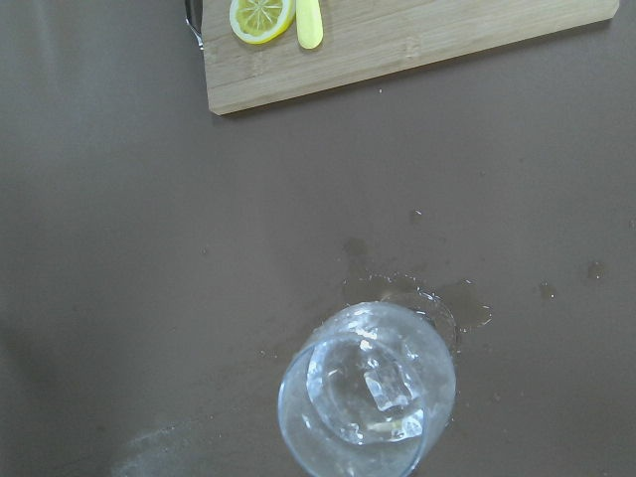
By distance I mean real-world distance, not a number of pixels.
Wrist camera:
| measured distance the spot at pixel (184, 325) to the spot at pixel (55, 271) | 16.9 centimetres. |
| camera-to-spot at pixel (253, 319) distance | 41.3 centimetres. |
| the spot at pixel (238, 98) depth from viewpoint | 40.9 centimetres. |
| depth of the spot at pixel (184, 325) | 43.6 centimetres. |
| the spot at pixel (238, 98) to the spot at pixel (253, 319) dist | 19.8 centimetres. |
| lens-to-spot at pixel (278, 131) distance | 41.3 centimetres. |
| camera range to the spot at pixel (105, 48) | 48.1 centimetres. |
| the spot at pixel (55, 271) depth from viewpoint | 49.0 centimetres. |
